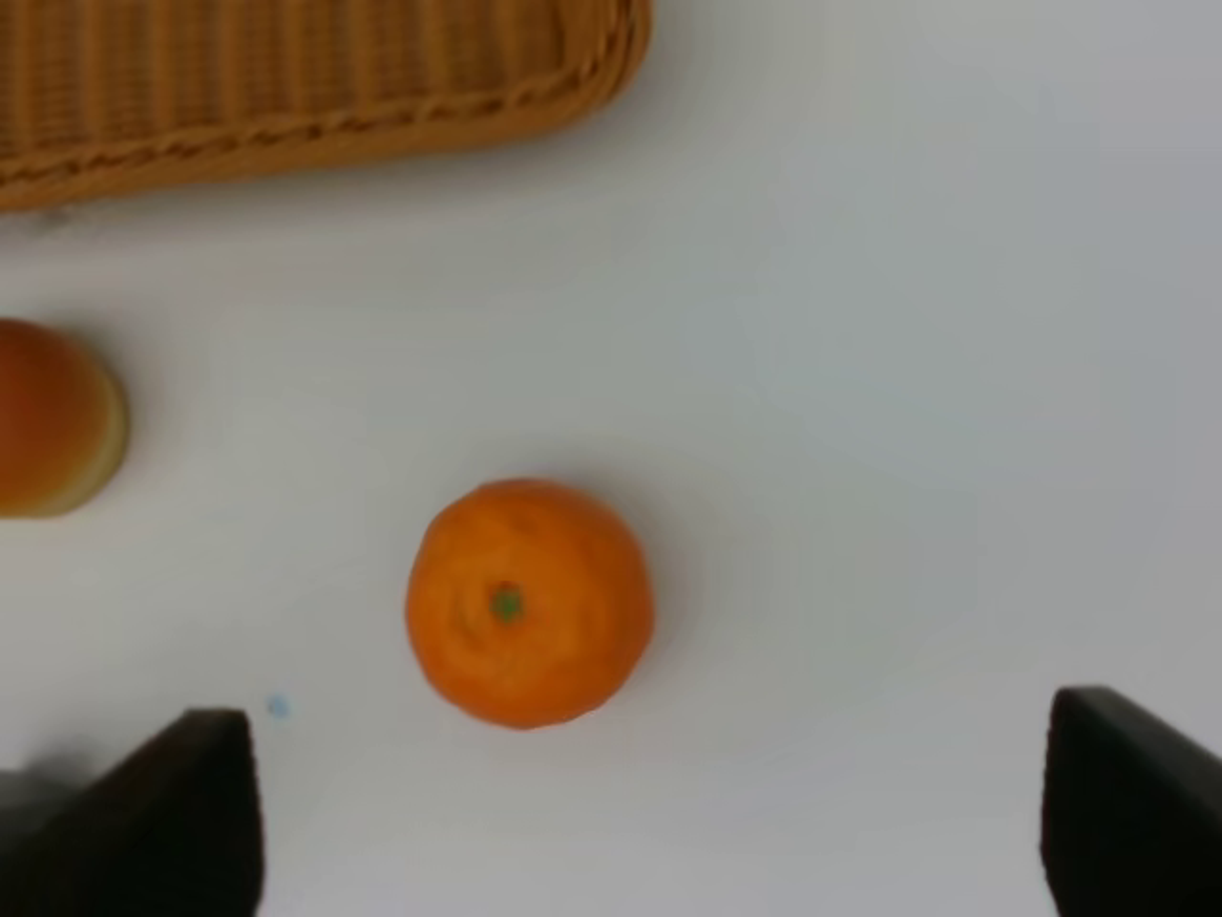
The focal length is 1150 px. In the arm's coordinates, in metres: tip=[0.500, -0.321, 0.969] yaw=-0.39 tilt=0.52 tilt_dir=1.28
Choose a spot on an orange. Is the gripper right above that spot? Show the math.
Orange: pixel (527, 591)
Spot straight below the gripper: (666, 664)
Gap right in the image ≈ -0.037 m
Gap up in the image ≈ 0.022 m
Image right, in the arm's axes = (cos(yaw), sin(yaw)) = (cos(-0.39), sin(-0.39)) = (0.925, -0.380)
Image up, in the arm's axes = (-sin(yaw), cos(yaw)) = (0.380, 0.925)
Move = gap right · image right + gap up · image up = -0.037 · (0.925, -0.380) + 0.022 · (0.380, 0.925) = (-0.026, 0.034) m
Goal = tip + move = (0.500, -0.321) + (-0.026, 0.034) = (0.474, -0.287) m
Length of the move = √((-0.026)² + 0.034²) = 0.043 m
Lined up (within 0.02 m)? 0.043 ≥ 0.02, so no
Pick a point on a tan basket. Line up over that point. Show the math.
Tan basket: pixel (128, 96)
Spot straight below the gripper: (666, 664)
Gap right in the image ≈ -0.180 m
Gap up in the image ≈ 0.190 m
Image right, in the arm's axes = (cos(yaw), sin(yaw)) = (cos(-0.39), sin(-0.39)) = (0.925, -0.380)
Image up, in the arm's axes = (-sin(yaw), cos(yaw)) = (0.380, 0.925)
Move = gap right · image right + gap up · image up = -0.180 · (0.925, -0.380) + 0.190 · (0.380, 0.925) = (-0.094, 0.244) m
Goal = tip + move = (0.500, -0.321) + (-0.094, 0.244) = (0.406, -0.077) m
Length of the move = √((-0.094)² + 0.244²) = 0.261 m
Already lined up (within 0.02 m)? 0.261 ≥ 0.02, so no
